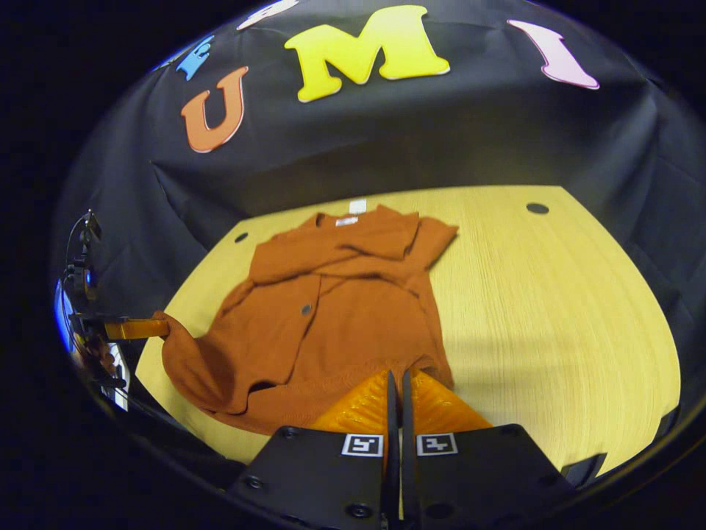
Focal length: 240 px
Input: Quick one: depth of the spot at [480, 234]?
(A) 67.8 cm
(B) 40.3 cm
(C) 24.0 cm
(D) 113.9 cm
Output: (B) 40.3 cm
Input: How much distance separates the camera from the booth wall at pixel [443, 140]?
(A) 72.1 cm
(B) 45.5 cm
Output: (B) 45.5 cm
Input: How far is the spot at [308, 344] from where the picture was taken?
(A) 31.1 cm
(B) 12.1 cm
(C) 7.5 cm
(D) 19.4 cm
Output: (A) 31.1 cm
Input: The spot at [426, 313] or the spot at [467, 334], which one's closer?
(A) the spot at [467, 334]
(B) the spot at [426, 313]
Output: (A) the spot at [467, 334]
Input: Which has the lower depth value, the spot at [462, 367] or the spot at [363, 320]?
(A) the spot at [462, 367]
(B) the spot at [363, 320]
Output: (A) the spot at [462, 367]
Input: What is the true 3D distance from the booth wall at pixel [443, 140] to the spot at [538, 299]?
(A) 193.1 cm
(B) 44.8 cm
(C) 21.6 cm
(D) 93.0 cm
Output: (B) 44.8 cm
